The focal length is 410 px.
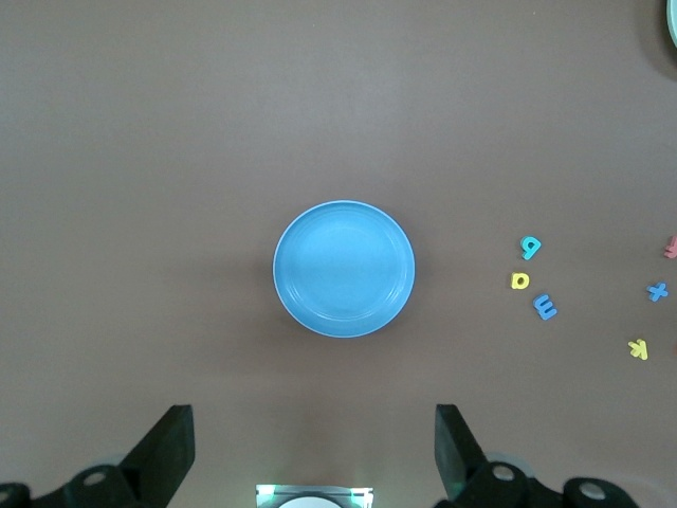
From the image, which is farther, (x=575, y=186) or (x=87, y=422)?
(x=87, y=422)

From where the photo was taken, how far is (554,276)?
1.996 feet

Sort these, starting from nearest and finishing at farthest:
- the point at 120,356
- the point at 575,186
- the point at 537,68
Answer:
the point at 537,68 → the point at 575,186 → the point at 120,356

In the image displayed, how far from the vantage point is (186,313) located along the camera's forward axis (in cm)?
61.0

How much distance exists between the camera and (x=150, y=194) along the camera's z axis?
57.1 centimetres

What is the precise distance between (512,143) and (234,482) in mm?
682

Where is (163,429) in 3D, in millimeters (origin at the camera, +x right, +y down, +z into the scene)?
(-57, 54, 129)

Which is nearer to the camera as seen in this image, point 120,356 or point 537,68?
point 537,68

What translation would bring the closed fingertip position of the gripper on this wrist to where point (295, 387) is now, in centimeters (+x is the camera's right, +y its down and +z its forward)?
(-6.2, 13.9, 47.5)

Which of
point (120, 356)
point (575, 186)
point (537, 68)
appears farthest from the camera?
point (120, 356)

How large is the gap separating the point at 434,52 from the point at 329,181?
219 millimetres

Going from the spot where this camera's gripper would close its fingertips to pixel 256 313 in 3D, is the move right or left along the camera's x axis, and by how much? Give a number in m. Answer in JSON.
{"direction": "left", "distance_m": 0.117}

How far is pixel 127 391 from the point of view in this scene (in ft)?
2.084

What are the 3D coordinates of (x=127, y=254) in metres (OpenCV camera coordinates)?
(-0.309, -0.006, 0.589)

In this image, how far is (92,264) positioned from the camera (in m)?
0.591

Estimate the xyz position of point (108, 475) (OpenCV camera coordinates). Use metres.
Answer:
(-0.059, 0.055, 0.103)

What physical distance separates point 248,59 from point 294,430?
1.809 feet

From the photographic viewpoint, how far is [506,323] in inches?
24.52

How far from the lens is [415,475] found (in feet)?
2.224

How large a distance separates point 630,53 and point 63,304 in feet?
2.857

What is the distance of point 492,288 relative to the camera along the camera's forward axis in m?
0.611

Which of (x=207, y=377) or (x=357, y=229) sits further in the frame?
(x=207, y=377)

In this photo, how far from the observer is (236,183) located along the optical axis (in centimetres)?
57.0

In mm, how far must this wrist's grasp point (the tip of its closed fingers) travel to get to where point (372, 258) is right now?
433

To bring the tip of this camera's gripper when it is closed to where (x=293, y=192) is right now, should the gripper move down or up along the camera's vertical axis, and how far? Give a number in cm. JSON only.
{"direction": "up", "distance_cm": 15.5}

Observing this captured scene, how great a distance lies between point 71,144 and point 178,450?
22.37 inches

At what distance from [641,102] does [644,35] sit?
0.273ft
